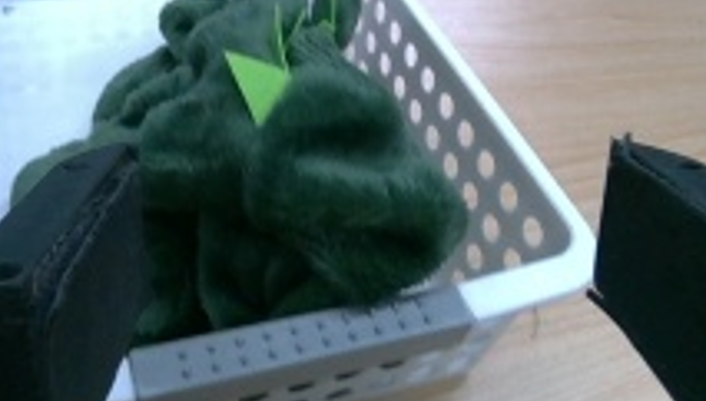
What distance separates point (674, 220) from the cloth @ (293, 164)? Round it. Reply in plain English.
~9 cm
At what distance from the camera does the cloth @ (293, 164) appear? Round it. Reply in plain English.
It's 16 cm away.
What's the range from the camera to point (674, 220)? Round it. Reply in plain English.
I'd say 9 cm.
